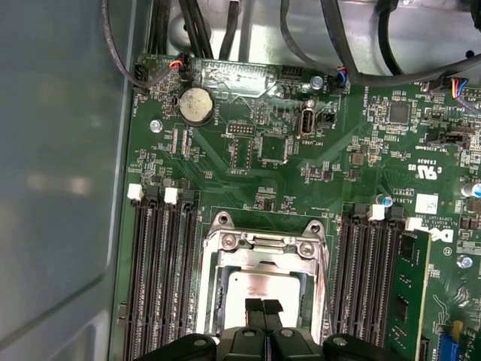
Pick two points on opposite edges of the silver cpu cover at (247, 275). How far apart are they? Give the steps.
True size ≈ 7.5 cm
Edge pixels: (201, 271), (325, 282)
Size in the image = √((325 - 201)² + (282 - 271)²) = 124 px
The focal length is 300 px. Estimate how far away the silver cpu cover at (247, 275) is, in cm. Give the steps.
Distance = focal length × true size / size in the image = 300 × 7.5 / 124 = 18.1 cm
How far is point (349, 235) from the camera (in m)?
0.18
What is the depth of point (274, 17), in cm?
19.4
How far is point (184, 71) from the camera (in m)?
0.17
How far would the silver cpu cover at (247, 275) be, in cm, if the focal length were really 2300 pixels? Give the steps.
Distance = focal length × true size / size in the image = 2300 × 7.5 / 124 = 139.1 cm
